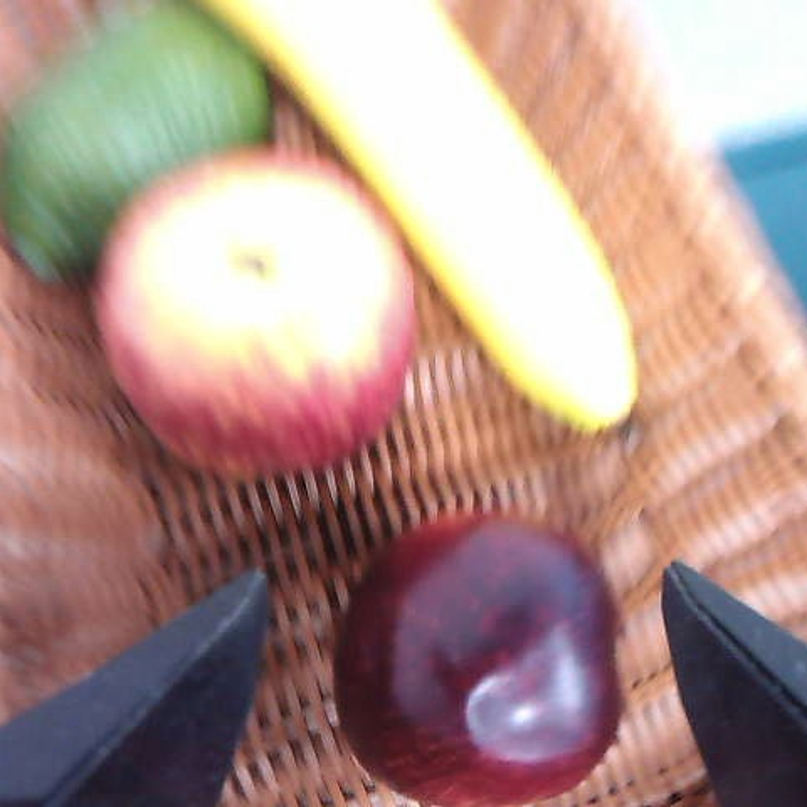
Q: Suppose the red-yellow apple at (258, 311) was accidentally set down in the blurred green fruit at (128, 131)'s spot. To return it, should it go right or left in this view?
A: right
Q: If the red-yellow apple at (258, 311) were knocked straight sideways toward the farther of the photo's left and right edges, which edge would it head for, right or left?
A: right
Q: When a scanner sweeps this picture from top to bottom, does it reach the plum at (476, 658) later than the banana at (448, 185)?
A: yes
Q: If the gripper closed right now aiming at the blurred green fruit at (128, 131), on which side of the gripper, from the camera's view, would the blurred green fruit at (128, 131) be left behind, right or left?
A: left
Q: Starting a slow upward pan at the bottom of the picture, which would a viewer see before the other: the plum at (476, 658) or the blurred green fruit at (128, 131)?
A: the plum
